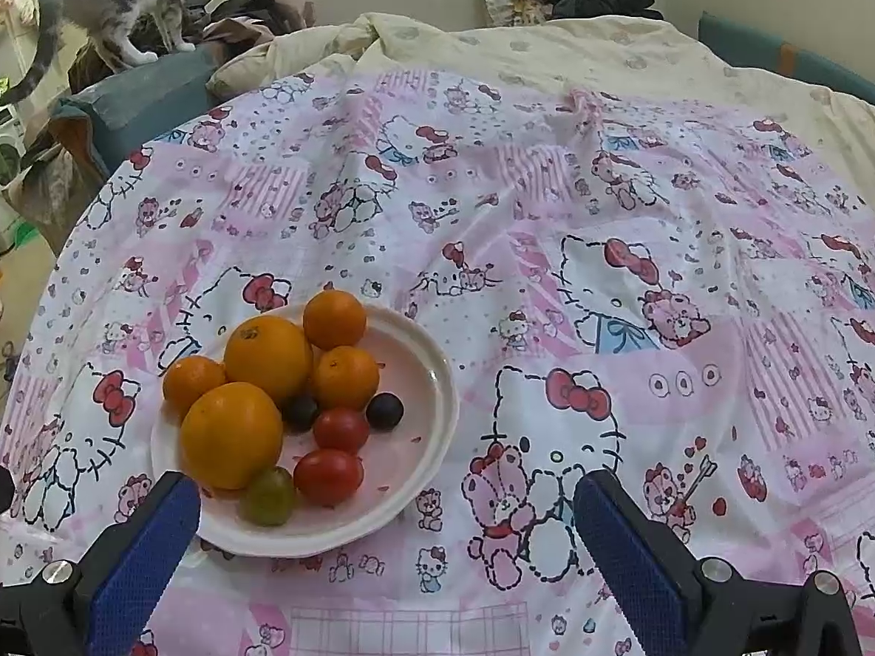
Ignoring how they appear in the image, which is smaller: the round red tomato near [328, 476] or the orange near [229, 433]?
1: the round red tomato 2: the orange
1
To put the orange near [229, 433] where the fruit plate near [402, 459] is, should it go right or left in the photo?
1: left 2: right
2
